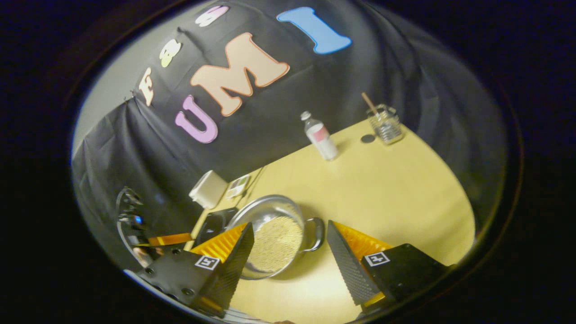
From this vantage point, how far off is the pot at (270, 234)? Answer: 34.3 cm
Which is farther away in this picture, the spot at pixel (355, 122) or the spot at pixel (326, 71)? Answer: The spot at pixel (355, 122)
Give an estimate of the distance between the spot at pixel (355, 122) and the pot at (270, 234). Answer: 53.8 cm
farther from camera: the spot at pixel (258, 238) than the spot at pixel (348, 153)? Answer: No
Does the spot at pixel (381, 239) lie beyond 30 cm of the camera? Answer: No
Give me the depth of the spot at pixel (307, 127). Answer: 40.1 cm
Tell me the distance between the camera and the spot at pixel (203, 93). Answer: 49.7 cm
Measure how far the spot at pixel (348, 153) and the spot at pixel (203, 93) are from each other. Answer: 66.8 cm
